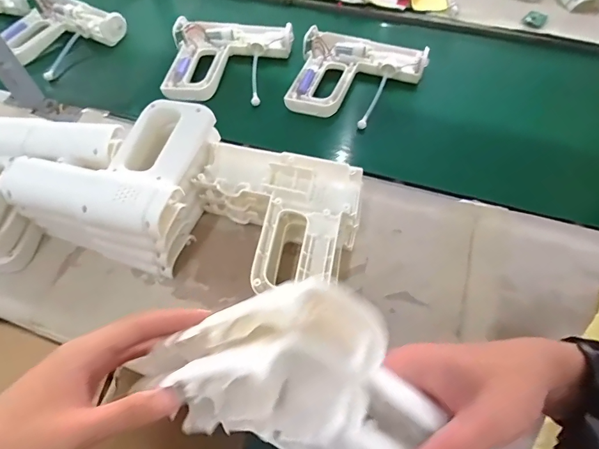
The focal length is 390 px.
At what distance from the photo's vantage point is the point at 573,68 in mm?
762

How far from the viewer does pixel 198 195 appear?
0.51 meters

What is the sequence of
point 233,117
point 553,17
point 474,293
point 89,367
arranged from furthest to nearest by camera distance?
point 553,17, point 233,117, point 474,293, point 89,367

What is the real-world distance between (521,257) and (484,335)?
11.5 centimetres

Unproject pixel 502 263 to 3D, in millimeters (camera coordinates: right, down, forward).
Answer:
(254, 49, 493)

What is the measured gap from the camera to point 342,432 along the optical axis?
200 millimetres

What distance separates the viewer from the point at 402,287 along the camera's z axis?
49.5 centimetres

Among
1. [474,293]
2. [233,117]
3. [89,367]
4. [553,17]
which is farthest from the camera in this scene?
[553,17]

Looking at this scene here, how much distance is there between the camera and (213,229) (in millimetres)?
553

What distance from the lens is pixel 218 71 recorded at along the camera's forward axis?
2.301 ft

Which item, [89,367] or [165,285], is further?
[165,285]

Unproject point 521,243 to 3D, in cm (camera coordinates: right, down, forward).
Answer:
(28.7, 2.4, 50.8)

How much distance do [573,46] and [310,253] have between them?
0.67 metres

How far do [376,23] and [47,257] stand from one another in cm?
71.4

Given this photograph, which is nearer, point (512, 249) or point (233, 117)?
point (512, 249)

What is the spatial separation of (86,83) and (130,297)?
1.690 feet

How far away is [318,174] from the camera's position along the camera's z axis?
0.49 m

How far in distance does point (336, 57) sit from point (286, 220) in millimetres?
372

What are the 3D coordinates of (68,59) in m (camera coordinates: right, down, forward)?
(-0.444, -0.318, 0.753)

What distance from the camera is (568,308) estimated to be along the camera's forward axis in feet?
1.55

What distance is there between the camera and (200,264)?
1.729 feet

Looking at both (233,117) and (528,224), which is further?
(233,117)

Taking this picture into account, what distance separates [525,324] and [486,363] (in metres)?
0.27
